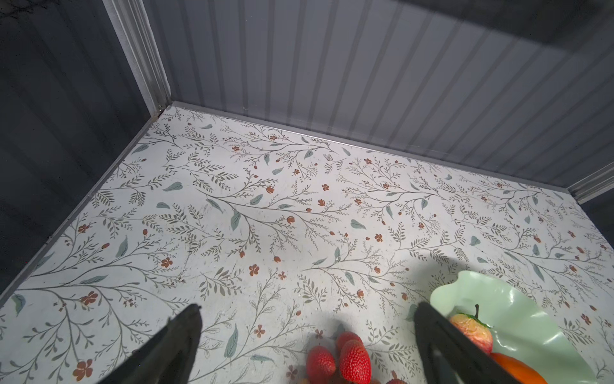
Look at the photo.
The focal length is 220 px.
- which way to nudge the arm for the smaller orange at (516, 368), left or right
= right
- Could you tell me the side and height adjustment to line the gripper up with the red strawberry at (355, 362)? Give it in inches. Round it. Leave out the unit. Use signs: + is right and up.
= 2, -7
- Robot, how far up or down in your own frame do you need to shift to line up with the mint-green fruit bowl at (527, 336)? Give it in inches. Round it. Leave out the unit. Count up as positive.
= -9
- left or right of the gripper, the mint-green fruit bowl at (527, 336)?
= right
- Give me the range from the camera to the red strawberry at (355, 362). Give it in inches. Round it. Leave out the unit.
= 9
